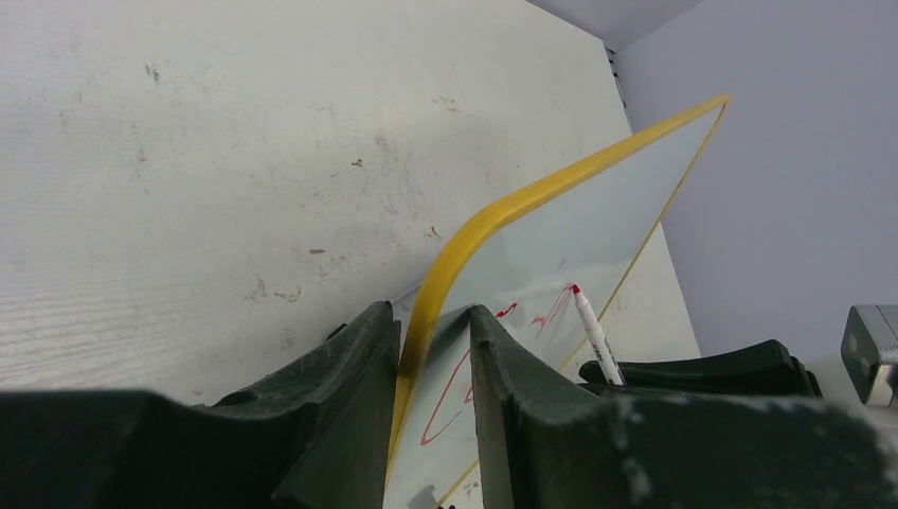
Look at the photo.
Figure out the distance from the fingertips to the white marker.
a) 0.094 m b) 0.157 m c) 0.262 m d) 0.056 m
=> b)
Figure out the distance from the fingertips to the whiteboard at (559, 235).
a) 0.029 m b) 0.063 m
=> b)
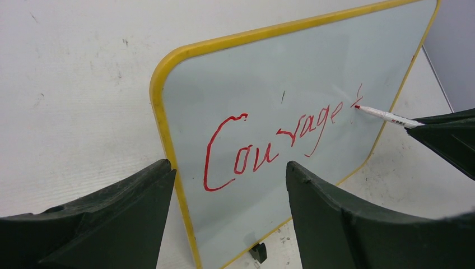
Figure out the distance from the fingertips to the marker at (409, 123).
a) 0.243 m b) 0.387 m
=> a)
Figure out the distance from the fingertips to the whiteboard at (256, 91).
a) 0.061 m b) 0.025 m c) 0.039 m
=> a)
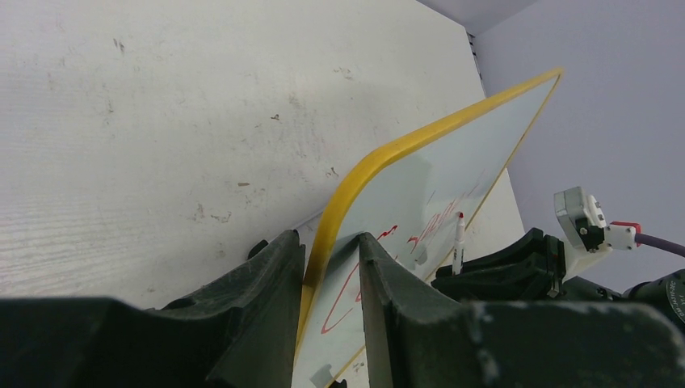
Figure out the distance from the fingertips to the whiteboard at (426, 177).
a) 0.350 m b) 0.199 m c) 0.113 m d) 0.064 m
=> d)
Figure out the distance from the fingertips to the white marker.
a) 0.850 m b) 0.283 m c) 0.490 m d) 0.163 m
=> b)
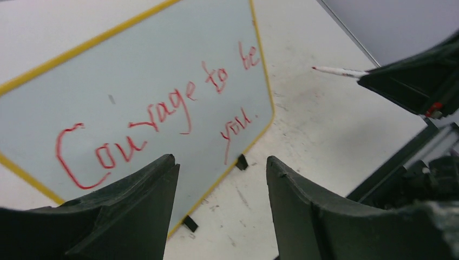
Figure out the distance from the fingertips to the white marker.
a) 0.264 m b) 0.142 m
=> a)
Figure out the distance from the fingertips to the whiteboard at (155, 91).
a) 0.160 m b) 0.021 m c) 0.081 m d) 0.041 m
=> a)
